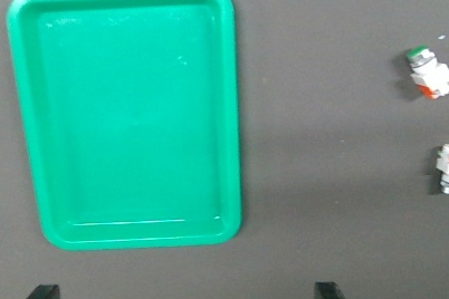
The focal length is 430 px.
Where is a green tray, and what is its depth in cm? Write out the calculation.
Pixel: (125, 68)
Opposite edges: (23, 122), (237, 111)
Size in pixels = sqrt((237 - 23)^2 + (122 - 111)^2) = 214 px
Actual size: about 26.4 cm
Distance = focal length * actual size / size in pixels = 430 * 26.4 / 214 = 53.0 cm
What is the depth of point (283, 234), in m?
0.606
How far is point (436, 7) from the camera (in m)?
0.527
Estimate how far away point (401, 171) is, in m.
0.584
